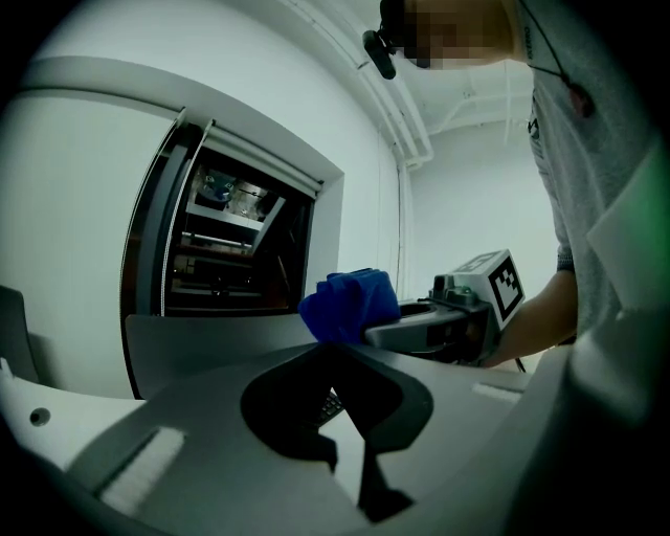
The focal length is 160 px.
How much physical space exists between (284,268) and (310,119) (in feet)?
2.927

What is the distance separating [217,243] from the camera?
142.4cm

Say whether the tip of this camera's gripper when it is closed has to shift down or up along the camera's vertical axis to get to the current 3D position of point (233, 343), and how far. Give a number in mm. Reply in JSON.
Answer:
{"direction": "down", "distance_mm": 164}

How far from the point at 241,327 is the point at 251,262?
109.4 cm

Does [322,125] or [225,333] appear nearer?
[225,333]

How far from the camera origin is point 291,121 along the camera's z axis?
55.3 centimetres

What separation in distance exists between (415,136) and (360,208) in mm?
1458

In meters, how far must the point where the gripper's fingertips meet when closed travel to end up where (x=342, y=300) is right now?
0.029

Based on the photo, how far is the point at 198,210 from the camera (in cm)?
119.1

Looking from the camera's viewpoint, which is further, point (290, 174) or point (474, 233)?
point (474, 233)

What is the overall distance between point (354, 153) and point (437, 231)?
1.285m

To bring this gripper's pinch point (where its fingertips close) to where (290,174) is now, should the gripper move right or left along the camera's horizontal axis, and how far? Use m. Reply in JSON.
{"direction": "left", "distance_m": 0.237}

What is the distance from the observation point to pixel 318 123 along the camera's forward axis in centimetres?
68.7

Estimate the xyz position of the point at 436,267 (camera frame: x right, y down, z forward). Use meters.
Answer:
(1.144, 0.025, 1.560)

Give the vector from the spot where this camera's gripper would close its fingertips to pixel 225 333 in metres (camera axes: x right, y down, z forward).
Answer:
(-0.290, 0.128, 0.244)

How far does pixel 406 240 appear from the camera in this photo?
158.3 centimetres

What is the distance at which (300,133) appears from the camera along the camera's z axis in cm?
59.7

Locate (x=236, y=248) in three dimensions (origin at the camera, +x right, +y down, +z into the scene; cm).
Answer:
(-105.8, -18.3, 158.2)

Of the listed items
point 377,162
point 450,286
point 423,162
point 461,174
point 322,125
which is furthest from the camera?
point 423,162

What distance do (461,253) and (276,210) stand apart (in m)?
1.857

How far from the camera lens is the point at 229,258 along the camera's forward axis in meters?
1.202

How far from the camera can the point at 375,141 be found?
126.3 cm

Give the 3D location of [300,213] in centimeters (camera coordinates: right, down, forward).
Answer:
(-20.2, -33.9, 98.7)

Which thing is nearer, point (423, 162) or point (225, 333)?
point (225, 333)

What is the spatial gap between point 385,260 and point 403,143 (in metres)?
1.433

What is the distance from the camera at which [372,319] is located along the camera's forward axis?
5.04 inches

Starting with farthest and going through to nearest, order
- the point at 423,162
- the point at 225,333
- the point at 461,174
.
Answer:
the point at 423,162
the point at 461,174
the point at 225,333
